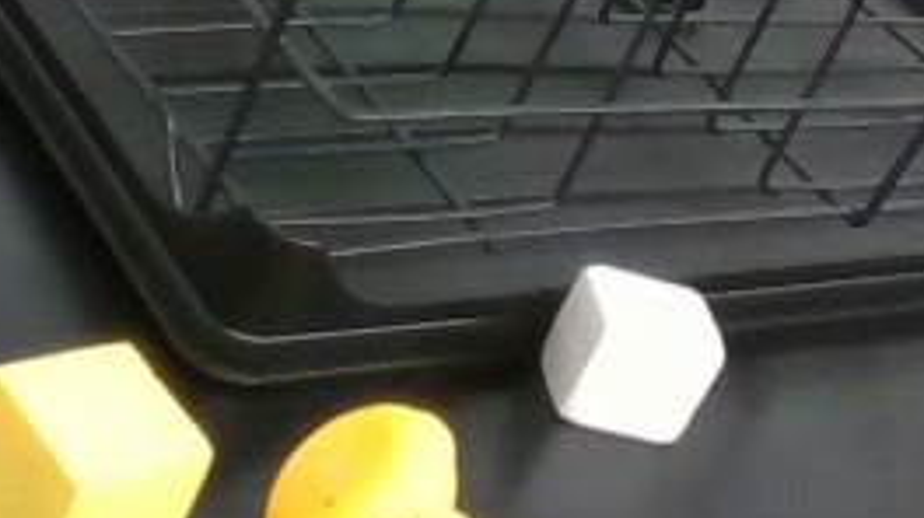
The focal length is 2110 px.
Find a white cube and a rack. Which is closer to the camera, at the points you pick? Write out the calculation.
White cube: at (635, 348), depth: about 54.7 cm
Rack: at (761, 138), depth: about 72.7 cm
Compare the depths: 54.7 < 72.7
Closer to the camera: white cube
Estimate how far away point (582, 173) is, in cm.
65.9
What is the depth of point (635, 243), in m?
0.631
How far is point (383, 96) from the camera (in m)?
0.656
